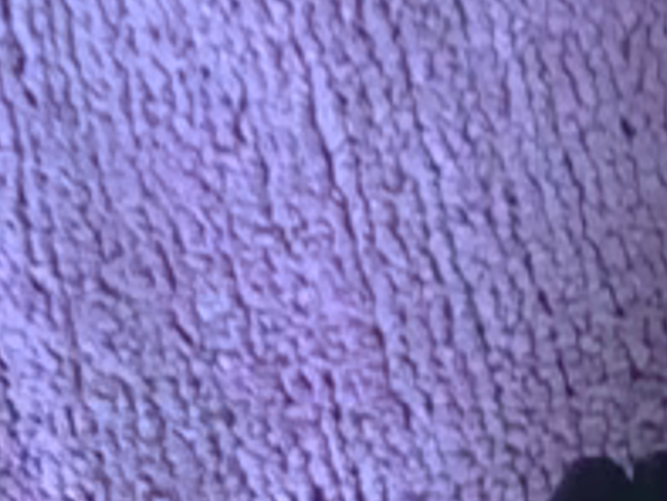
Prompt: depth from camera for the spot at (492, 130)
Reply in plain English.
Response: Roughly 123mm.

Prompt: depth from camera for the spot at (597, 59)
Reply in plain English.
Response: Roughly 119mm.

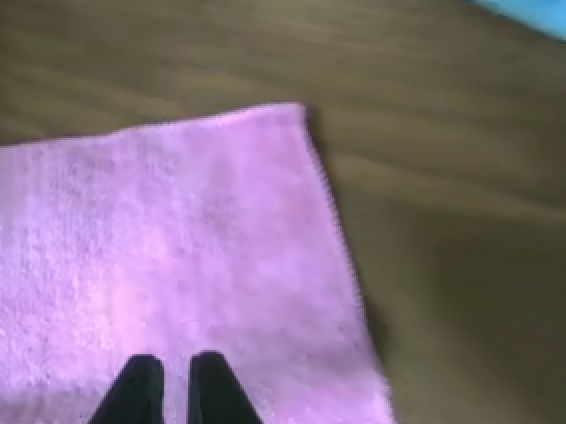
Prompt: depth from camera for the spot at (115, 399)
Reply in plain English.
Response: Roughly 77mm.

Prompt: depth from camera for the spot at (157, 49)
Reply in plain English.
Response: Roughly 318mm.

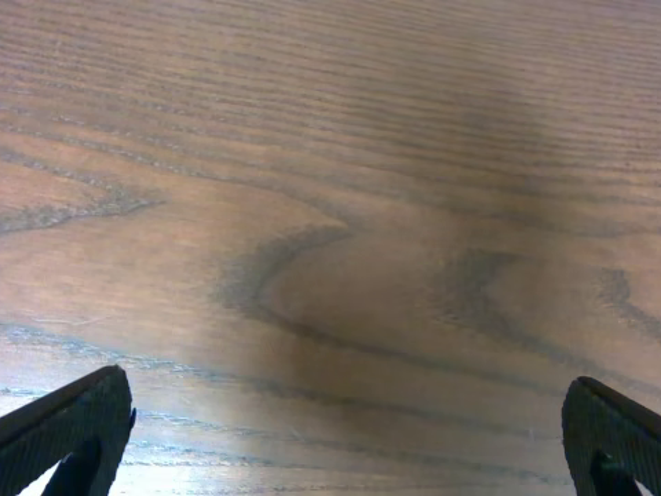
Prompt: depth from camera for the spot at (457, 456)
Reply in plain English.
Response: Roughly 178mm.

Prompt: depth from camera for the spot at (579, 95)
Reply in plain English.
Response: Roughly 229mm.

